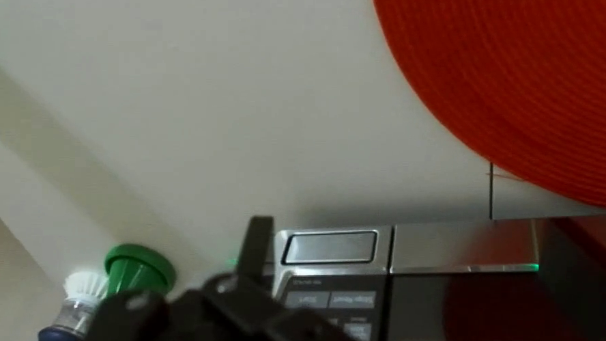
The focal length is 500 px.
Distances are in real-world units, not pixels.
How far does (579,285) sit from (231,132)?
0.261m

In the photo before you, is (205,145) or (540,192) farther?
(205,145)

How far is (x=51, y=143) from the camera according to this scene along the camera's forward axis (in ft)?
1.338

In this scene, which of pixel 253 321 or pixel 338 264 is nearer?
pixel 253 321

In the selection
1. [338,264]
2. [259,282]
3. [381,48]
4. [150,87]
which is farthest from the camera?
[150,87]

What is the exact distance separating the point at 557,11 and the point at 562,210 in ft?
0.472

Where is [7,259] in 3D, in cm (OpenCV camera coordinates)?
(-39.1, 11.8, 67.3)

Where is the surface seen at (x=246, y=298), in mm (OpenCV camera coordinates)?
(-12, 28, 110)

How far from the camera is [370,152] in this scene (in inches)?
13.34

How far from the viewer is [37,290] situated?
64.4cm

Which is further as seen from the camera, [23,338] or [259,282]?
[23,338]

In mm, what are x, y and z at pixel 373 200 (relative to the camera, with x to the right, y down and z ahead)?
(52, 22, 368)

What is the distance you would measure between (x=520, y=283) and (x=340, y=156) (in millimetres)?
139

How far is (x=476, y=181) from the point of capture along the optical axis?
0.333 meters

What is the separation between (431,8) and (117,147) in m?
0.258

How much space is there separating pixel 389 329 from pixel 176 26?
221 mm

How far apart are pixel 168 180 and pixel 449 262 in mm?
227

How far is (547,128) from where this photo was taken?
0.291 metres

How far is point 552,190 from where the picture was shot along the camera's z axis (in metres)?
0.317

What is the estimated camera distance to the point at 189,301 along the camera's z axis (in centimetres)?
11.7

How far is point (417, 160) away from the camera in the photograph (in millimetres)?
334

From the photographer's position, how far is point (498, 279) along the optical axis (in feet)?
0.945

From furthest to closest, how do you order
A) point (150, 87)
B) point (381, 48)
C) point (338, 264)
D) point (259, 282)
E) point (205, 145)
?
point (205, 145), point (150, 87), point (338, 264), point (381, 48), point (259, 282)
